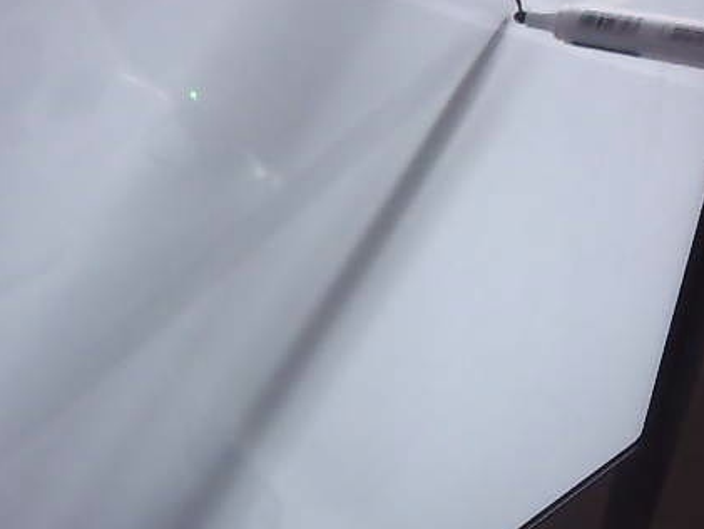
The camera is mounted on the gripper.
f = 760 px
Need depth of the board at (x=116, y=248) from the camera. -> 25.8 cm
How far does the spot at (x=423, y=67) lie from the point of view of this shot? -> 30.9 cm
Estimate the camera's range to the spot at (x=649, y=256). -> 51.2 cm
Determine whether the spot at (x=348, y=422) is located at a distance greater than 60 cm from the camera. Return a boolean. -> false
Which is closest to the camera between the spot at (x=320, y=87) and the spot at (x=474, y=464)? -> the spot at (x=320, y=87)
